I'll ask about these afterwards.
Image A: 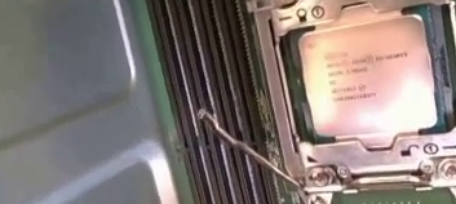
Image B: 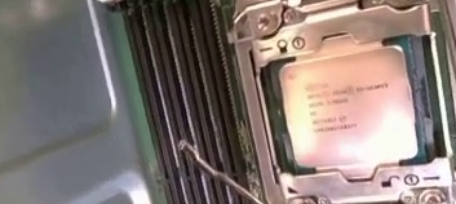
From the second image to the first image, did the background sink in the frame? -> no
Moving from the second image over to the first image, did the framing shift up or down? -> down
